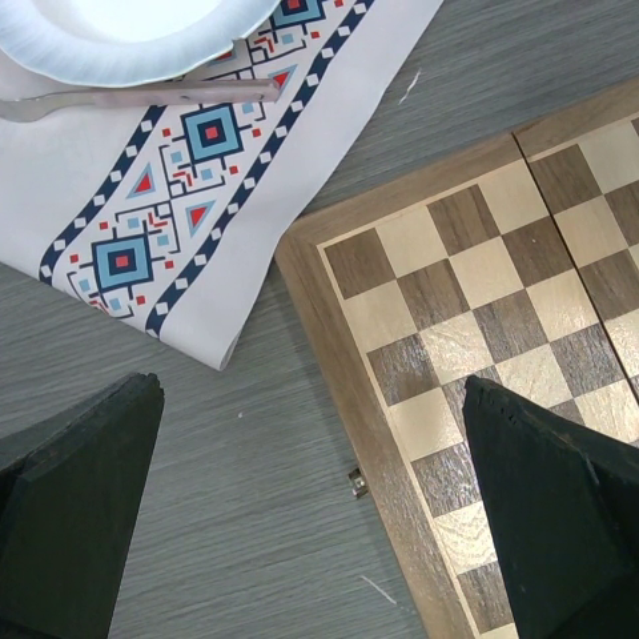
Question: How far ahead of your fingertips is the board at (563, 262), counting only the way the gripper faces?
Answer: 11.3 centimeters.

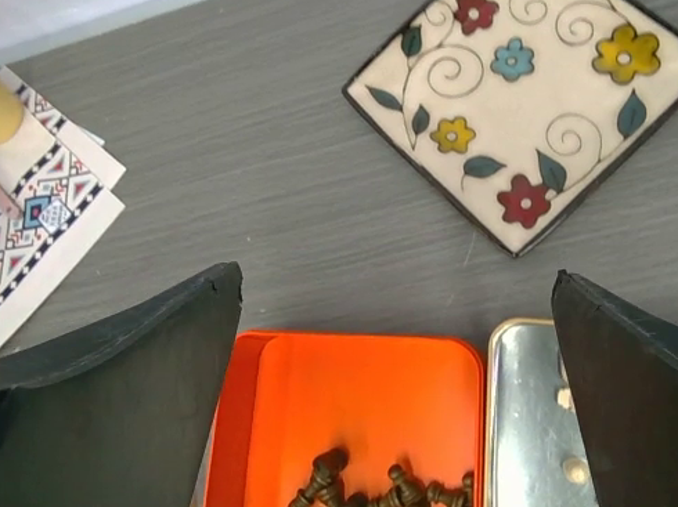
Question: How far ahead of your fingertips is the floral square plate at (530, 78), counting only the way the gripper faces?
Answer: 28.0 centimeters.

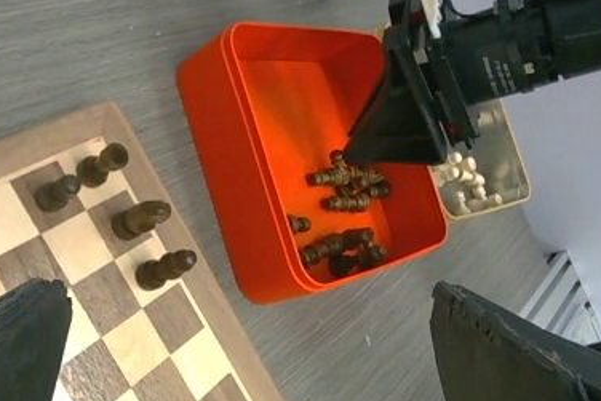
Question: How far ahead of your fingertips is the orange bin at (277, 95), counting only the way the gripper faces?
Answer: 31.4 centimeters.

